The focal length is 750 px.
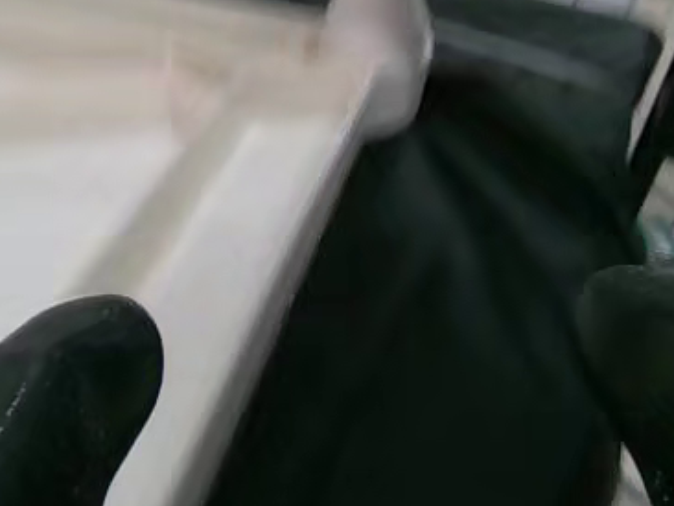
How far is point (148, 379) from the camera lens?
0.324 feet

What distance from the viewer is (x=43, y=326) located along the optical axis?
0.082m

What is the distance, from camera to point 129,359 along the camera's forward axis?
92mm

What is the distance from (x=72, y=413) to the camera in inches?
2.97

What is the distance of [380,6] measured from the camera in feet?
1.166

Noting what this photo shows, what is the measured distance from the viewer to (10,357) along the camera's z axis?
7.4cm

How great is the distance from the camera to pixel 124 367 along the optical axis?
9.1 centimetres

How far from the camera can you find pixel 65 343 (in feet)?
0.258
